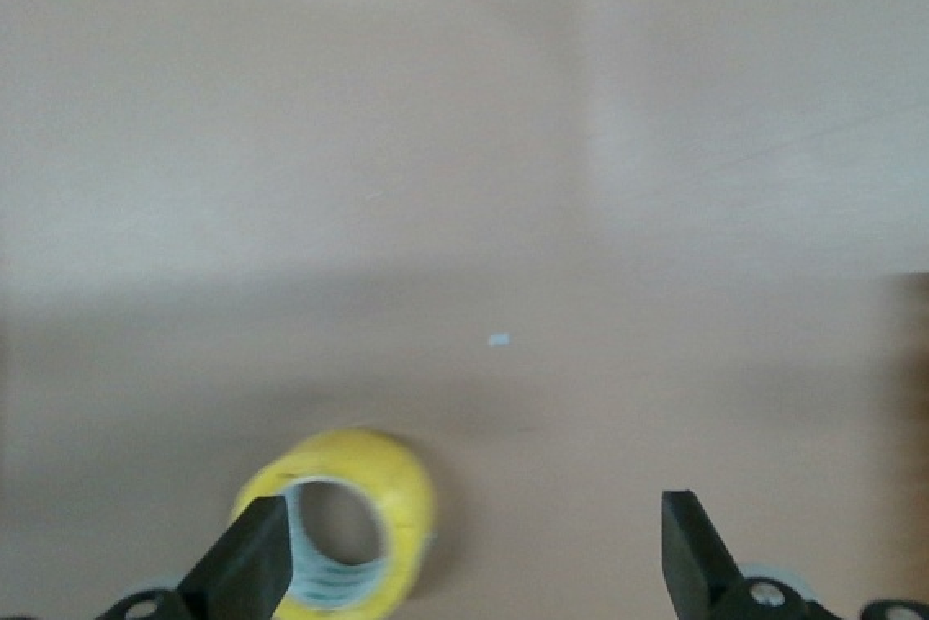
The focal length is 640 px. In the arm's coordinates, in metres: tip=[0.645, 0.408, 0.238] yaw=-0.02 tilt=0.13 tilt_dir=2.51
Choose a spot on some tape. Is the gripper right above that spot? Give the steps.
Tape: at (332, 597)
Where the gripper would land: (541, 351)
Gap right in the image ~ -0.119 m
Gap up in the image ~ -0.137 m
Image right, in the arm's axes = (cos(yaw), sin(yaw)) = (cos(-0.02), sin(-0.02)) = (1.000, -0.020)
Image up, in the arm's axes = (-sin(yaw), cos(yaw)) = (0.020, 1.000)
Move = gap right * image right + gap up * image up = -0.119 * (1.000, -0.020) + (-0.137) * (0.020, 1.000) = (-0.122, -0.135) m
New position = tip + move = (0.645, 0.408) + (-0.122, -0.135) = (0.523, 0.273) m
Distance to move = sqrt((-0.122)**2 + (-0.135)**2) = 0.182 m
Lined up (within 0.02 m)? 0.182 >= 0.02, so no
